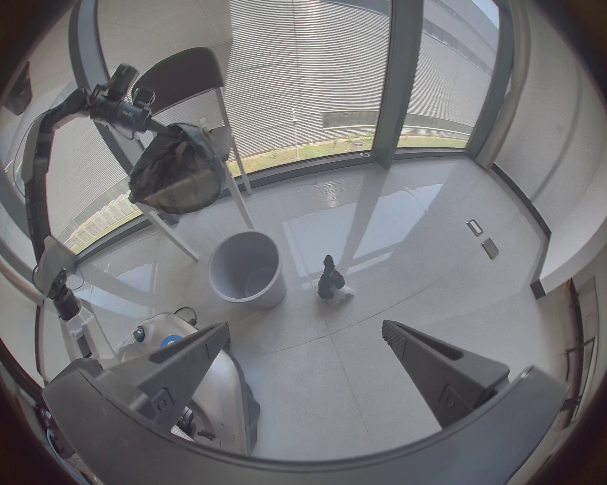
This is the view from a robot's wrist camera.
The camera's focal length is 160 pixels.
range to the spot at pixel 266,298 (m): 0.451
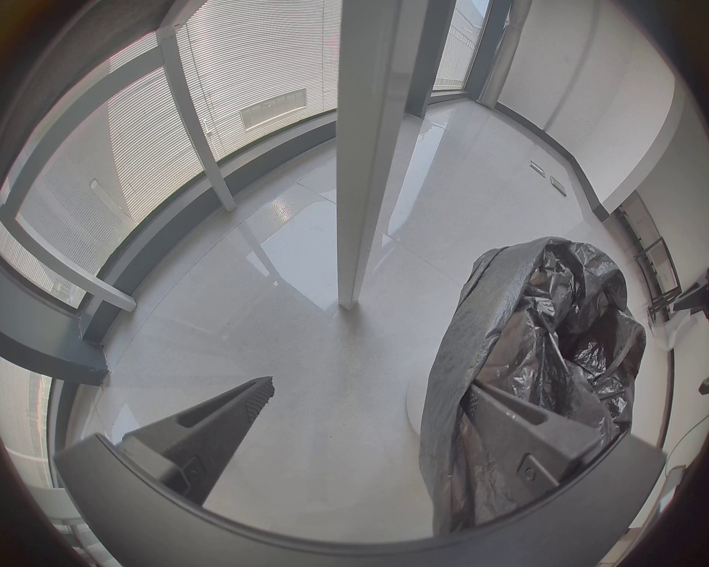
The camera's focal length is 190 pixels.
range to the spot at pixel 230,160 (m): 0.386
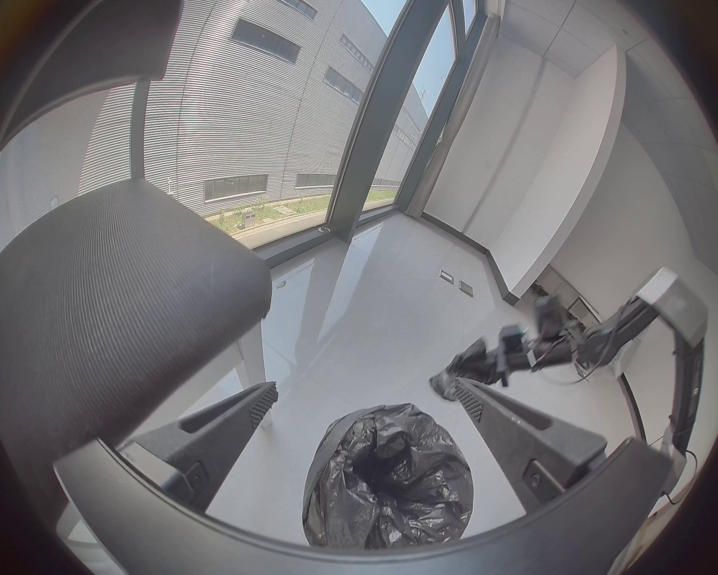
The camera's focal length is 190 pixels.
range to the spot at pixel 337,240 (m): 1.171
